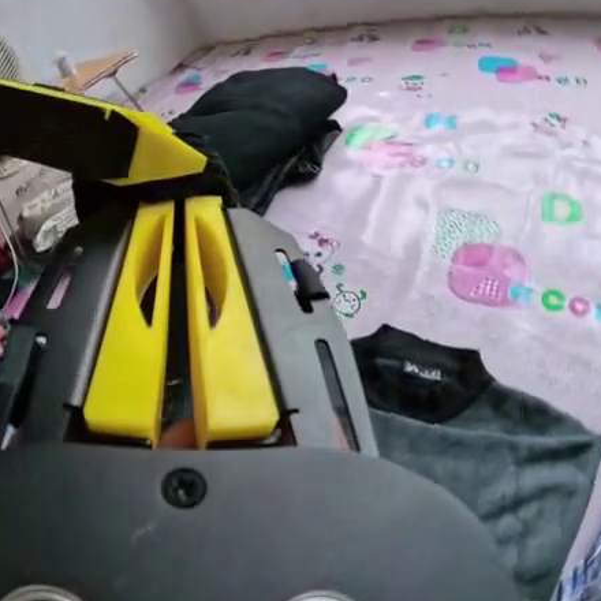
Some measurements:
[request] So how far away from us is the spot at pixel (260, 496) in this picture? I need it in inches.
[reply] ~2.1in
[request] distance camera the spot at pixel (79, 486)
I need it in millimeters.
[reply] ~47mm
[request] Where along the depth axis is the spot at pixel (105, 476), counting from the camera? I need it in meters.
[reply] ~0.049m
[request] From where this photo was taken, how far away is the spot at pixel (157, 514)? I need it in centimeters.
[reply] ~4.8cm
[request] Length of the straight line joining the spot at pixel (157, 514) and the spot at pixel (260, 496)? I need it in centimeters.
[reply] ~1.4cm
